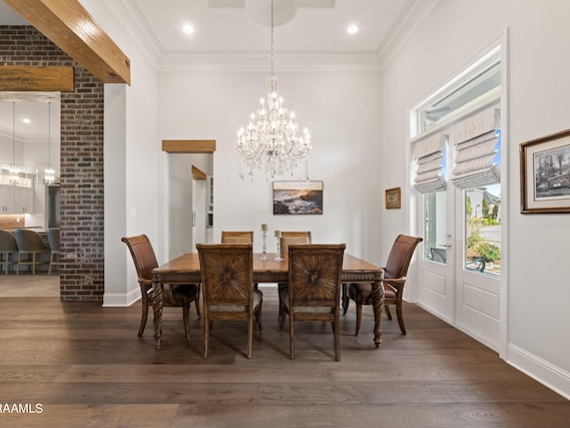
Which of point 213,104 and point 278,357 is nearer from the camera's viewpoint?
point 278,357

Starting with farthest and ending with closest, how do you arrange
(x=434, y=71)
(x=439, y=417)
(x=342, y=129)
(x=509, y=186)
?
(x=342, y=129) > (x=434, y=71) > (x=509, y=186) > (x=439, y=417)

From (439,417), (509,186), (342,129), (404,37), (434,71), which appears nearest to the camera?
(439,417)

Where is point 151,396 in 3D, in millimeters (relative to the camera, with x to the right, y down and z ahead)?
(-873, 1191, 1936)

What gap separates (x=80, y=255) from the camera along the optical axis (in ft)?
13.2

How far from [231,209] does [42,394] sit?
3301mm

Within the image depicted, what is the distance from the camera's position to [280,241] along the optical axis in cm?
349

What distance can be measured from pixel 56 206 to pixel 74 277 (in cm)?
681

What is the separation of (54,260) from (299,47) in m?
6.18

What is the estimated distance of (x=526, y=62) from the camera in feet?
7.40

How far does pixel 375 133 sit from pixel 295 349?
12.1 feet

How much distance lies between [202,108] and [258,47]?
4.20 ft

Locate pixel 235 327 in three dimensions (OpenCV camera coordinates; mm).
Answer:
(-524, 1199, 3170)

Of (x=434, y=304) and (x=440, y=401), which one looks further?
(x=434, y=304)

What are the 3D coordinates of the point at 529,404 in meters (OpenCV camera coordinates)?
(1.51, 1.18, 1.92)

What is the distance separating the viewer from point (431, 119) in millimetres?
3898

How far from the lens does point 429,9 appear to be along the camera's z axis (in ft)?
11.7

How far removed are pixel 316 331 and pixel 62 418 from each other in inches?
83.2

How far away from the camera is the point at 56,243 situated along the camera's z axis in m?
5.64

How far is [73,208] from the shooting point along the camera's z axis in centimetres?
401

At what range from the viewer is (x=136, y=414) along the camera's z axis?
1.76 meters

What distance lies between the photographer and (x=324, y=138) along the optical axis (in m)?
4.94

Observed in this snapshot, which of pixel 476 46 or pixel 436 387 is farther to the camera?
pixel 476 46
